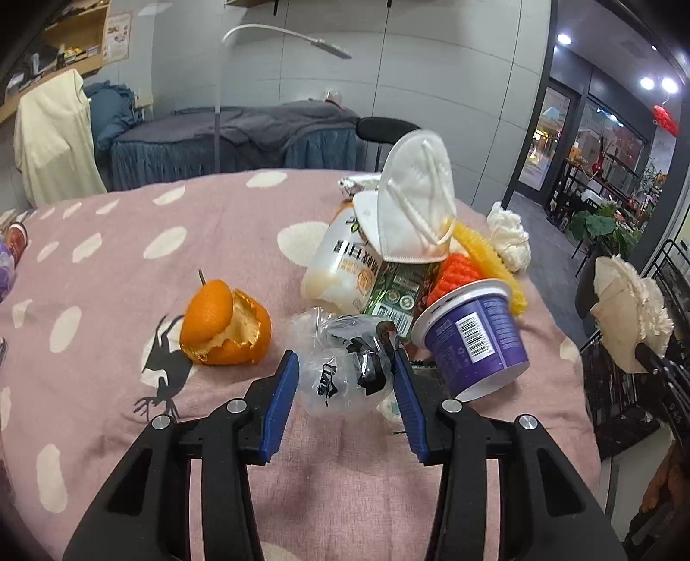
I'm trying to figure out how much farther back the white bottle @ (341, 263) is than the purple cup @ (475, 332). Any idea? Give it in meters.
0.058 m
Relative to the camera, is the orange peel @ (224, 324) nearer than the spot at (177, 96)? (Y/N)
Y
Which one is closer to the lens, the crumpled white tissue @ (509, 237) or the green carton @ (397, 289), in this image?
the green carton
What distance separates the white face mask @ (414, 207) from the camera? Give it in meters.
0.205 m
